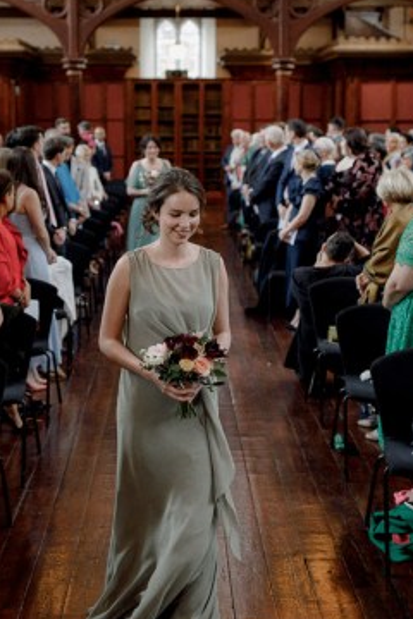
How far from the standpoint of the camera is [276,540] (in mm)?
4989

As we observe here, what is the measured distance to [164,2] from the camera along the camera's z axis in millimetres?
21971

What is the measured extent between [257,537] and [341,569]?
504mm

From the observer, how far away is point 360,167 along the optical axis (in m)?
7.85

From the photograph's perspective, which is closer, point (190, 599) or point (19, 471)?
point (190, 599)

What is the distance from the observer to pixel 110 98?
71.7 ft

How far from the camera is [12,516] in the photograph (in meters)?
5.20

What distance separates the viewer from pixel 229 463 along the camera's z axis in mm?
3785

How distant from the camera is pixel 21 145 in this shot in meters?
7.65

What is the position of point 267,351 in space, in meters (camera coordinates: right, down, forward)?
(0.50, 0.35, 8.81)

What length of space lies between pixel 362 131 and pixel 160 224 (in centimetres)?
459

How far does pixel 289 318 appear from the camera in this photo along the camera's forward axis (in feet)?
32.9

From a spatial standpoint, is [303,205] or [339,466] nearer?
[339,466]

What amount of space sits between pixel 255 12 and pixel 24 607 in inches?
602

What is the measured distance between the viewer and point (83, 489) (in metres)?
5.59

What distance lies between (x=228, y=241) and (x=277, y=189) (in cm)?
561

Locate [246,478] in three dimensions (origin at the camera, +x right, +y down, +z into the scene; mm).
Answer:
(217, 913, 5807)

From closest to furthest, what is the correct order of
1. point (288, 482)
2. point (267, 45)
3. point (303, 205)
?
1. point (288, 482)
2. point (303, 205)
3. point (267, 45)

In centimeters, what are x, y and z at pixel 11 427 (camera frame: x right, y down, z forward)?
(-120, 73, 656)

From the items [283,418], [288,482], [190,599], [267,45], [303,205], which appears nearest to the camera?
[190,599]

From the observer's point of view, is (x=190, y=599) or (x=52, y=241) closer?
(x=190, y=599)

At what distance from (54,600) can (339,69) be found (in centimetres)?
1774

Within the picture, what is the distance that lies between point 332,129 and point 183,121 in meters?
10.8
